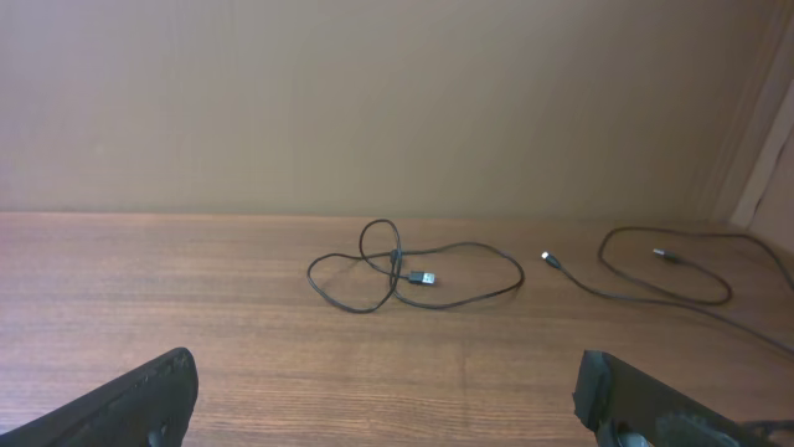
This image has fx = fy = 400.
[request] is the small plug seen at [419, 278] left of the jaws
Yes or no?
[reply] No.
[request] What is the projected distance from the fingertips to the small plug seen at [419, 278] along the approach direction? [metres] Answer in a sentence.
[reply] Only counting the approach direction, the small plug seen at [419, 278] is forward of the fingertip plane by 0.328 m.
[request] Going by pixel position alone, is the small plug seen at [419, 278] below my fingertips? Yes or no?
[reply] No.
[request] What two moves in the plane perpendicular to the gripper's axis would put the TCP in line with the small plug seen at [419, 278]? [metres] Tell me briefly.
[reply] Move 0.029 m to the right and 0.182 m down.
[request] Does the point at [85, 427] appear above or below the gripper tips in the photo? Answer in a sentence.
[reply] In the photo, the point at [85, 427] is below the gripper tips.
